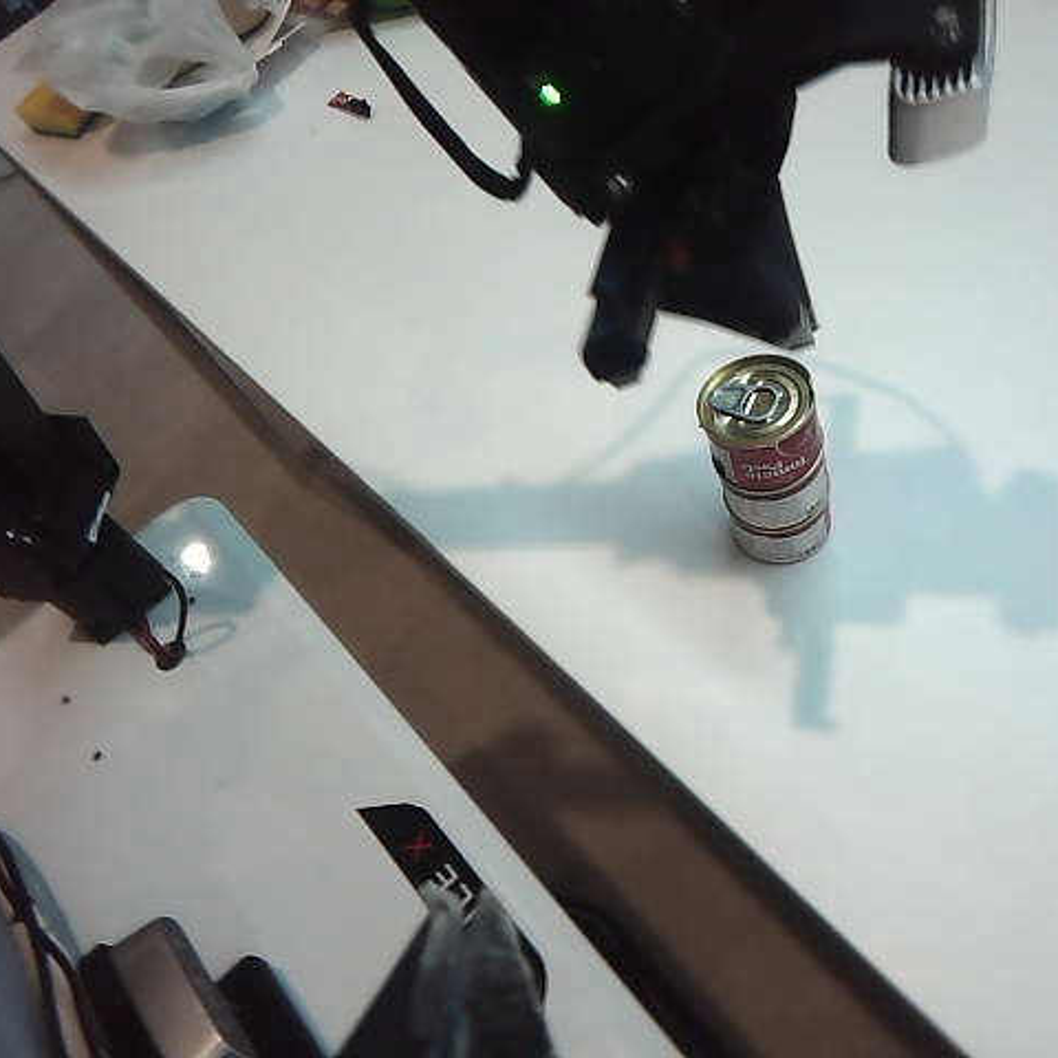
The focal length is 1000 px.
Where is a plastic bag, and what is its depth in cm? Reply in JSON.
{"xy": [115, 56], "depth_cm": 84.0}
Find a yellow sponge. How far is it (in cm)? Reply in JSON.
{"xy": [47, 111], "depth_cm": 94.5}
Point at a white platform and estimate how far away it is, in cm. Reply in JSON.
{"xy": [977, 726], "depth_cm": 46.4}
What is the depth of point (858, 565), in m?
0.52
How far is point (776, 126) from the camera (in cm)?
29.6
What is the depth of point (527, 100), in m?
0.28
